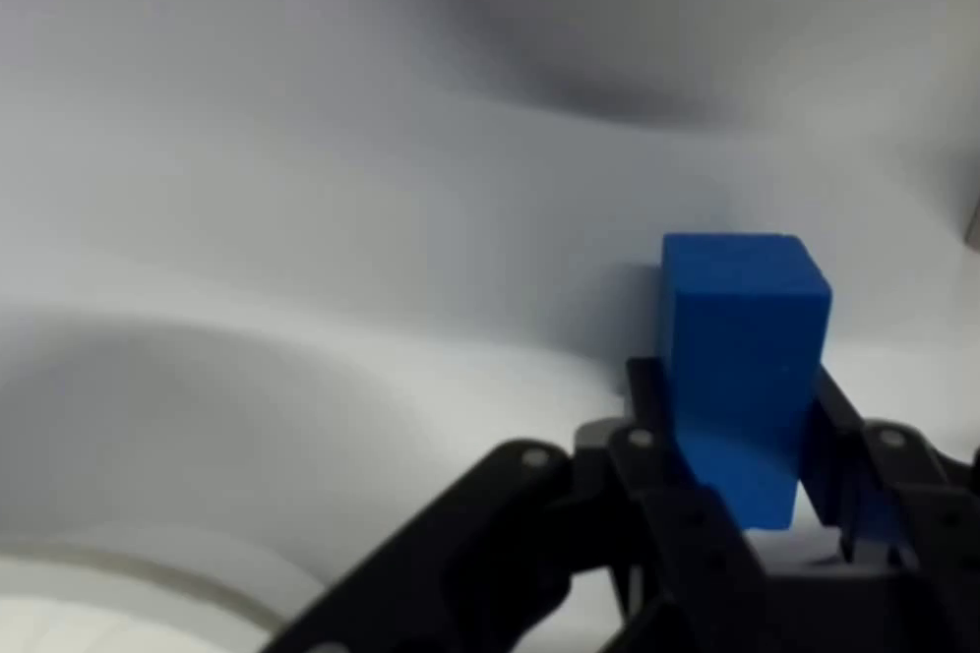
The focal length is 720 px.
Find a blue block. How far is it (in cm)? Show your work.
Position in the image: (748, 349)
Endpoints: (666, 378), (814, 384)
Size in pixels = sqrt((814 - 666)^2 + (384 - 378)^2) = 148 px
Physical size: about 2.9 cm
Depth = focal length * physical size / size in pixels = 720 * 2.9 / 148 = 14.1 cm
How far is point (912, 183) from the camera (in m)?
0.181
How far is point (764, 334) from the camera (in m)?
0.143
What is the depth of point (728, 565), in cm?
8.8
